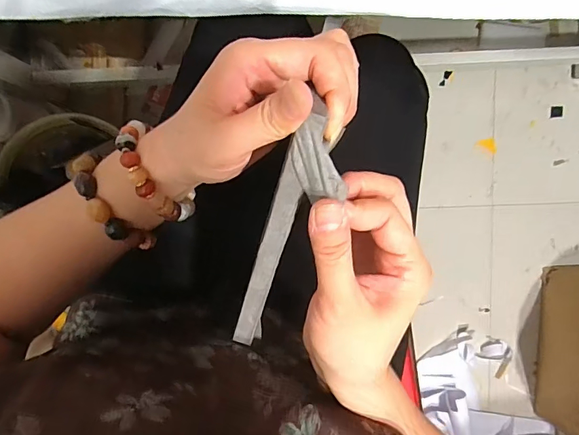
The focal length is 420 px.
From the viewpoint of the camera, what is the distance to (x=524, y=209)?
1.12m

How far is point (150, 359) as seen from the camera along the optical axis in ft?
0.87

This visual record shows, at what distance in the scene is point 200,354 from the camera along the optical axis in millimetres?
282

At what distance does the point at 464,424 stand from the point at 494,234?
492mm

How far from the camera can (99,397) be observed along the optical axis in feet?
0.74

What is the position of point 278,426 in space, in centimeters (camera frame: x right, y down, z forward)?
(-0.6, 12.5, 25.0)

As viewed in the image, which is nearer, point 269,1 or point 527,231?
point 269,1

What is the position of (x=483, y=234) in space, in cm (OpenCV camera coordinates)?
(52.3, 4.5, 112.8)

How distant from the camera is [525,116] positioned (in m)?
1.11

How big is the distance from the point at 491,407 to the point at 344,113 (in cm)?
121.1

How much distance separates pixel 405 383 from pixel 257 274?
1.542 ft

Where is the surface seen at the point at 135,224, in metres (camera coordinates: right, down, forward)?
(-0.103, 0.005, 0.280)

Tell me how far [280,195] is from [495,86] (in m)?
1.08

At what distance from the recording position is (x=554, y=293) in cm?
110.8

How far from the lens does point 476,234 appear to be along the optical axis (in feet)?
3.68

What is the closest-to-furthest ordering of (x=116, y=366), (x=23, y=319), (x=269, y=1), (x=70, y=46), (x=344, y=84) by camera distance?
1. (x=344, y=84)
2. (x=116, y=366)
3. (x=23, y=319)
4. (x=269, y=1)
5. (x=70, y=46)

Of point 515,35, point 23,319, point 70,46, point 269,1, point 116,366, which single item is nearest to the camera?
point 116,366

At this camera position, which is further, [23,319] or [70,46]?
[70,46]

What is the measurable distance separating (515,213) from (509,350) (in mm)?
372

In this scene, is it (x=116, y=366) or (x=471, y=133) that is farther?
(x=471, y=133)

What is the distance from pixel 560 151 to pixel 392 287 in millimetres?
1112

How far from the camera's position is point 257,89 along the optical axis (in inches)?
8.54

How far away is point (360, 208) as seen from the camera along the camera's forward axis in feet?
0.73
